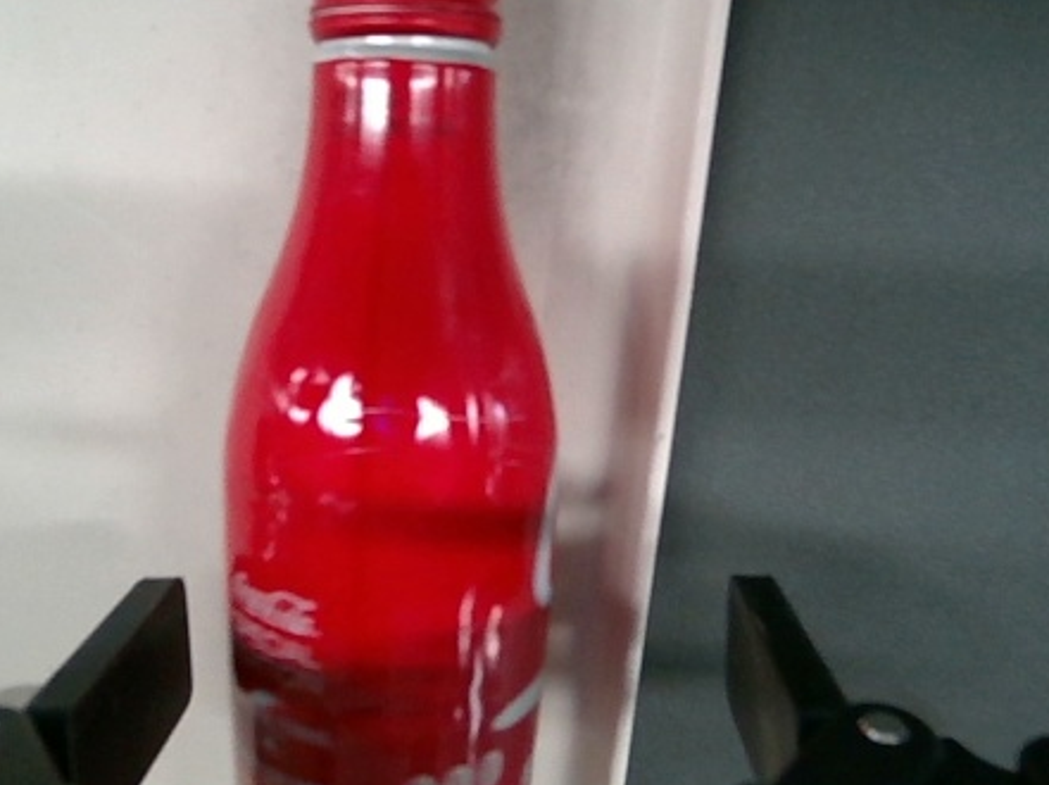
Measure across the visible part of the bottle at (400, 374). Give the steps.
Actual size ≈ 4.5 cm
Edges: (241, 374), (548, 374)
Size in the image = 548 − 241 = 307 px
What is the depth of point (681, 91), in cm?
17.3
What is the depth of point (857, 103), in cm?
17.6
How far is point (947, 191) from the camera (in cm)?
17.9
